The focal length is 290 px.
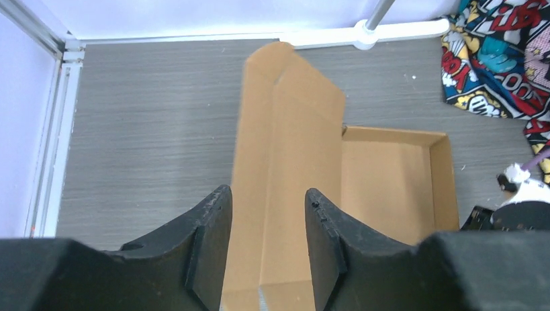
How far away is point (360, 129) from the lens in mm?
546

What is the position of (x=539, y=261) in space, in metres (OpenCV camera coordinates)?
(0.029, 0.012, 0.032)

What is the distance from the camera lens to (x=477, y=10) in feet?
1.770

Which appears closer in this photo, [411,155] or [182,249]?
[182,249]

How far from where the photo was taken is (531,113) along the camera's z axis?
57.5 cm

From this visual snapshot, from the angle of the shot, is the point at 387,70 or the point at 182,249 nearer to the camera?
the point at 182,249

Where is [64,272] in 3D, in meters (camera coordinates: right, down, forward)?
(-0.025, 0.014, 0.034)

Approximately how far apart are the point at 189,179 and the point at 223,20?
0.340m

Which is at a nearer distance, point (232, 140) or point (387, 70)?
point (232, 140)

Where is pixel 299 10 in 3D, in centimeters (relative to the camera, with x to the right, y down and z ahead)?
(5.0, -29.8, 59.5)

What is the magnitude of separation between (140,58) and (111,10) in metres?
0.101

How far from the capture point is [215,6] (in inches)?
22.55

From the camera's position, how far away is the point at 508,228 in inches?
11.93

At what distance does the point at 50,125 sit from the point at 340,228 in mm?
708

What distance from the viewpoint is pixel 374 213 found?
53.8 centimetres

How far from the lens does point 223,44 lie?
62.8cm

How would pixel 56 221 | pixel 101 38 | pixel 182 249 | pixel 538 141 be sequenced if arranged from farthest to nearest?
1. pixel 101 38
2. pixel 538 141
3. pixel 56 221
4. pixel 182 249

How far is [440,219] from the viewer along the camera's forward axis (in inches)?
20.76

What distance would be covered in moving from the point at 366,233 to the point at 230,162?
1.596ft

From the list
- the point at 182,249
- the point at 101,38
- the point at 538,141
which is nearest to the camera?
the point at 182,249

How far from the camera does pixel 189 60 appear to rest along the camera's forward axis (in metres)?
0.615

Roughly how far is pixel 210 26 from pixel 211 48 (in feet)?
0.153

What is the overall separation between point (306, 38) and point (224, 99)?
215 mm
